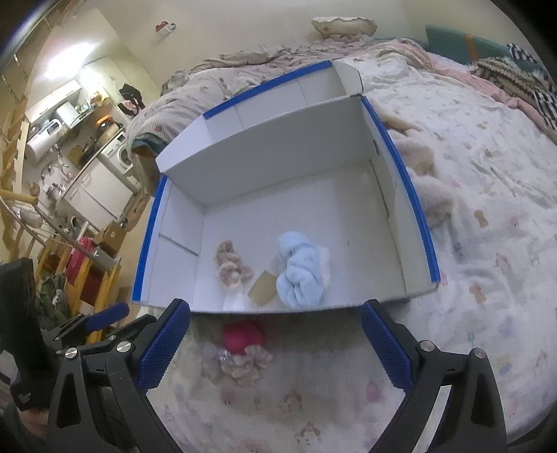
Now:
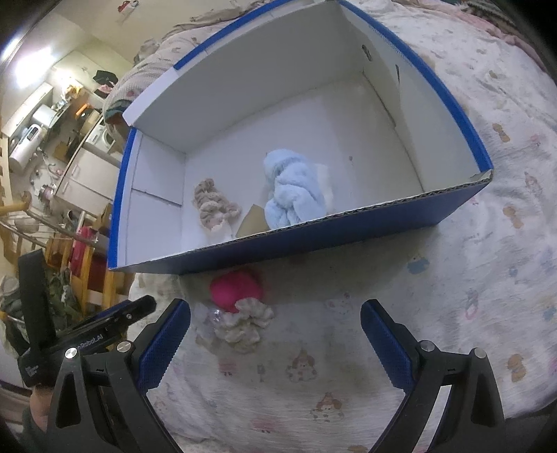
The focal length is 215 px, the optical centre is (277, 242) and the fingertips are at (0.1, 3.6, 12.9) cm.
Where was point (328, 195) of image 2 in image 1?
[326, 276]
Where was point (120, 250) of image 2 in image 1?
[144, 289]
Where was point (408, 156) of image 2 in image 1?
[394, 244]
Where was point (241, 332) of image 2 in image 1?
[246, 370]
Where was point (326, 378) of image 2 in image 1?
[309, 411]
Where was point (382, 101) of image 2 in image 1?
[381, 191]
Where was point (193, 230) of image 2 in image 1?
[208, 280]
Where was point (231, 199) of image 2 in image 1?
[246, 262]
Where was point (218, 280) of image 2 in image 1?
[228, 327]
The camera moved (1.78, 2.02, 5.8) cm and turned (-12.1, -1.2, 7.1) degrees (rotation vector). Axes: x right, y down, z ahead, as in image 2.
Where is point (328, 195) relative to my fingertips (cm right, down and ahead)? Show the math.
Match in image 1: (326, 276)
Lens distortion: too large to triangulate
Depth ~ 17.0 cm
Right of the camera ~ 4.2 cm
Down from the camera ~ -3.8 cm
Offset = (right, down, depth) - fingertips = (4.2, -3.8, 17.0) - (0.1, 3.6, 12.9) = (4.1, -7.4, 4.1) cm
Would closing now pinch that exact spot? no
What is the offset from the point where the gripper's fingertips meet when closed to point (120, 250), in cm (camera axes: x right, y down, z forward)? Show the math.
Match in image 1: (144, 289)
Lens distortion: too large to triangulate
Depth ~ 21.2 cm
Right of the camera ~ -19.2 cm
Down from the camera ~ 1.0 cm
Offset = (right, down, depth) - fingertips = (-19.2, 1.0, 21.2) - (0.1, 3.6, 12.9) = (-19.3, -2.6, 8.3) cm
Would closing now pinch that exact spot? no
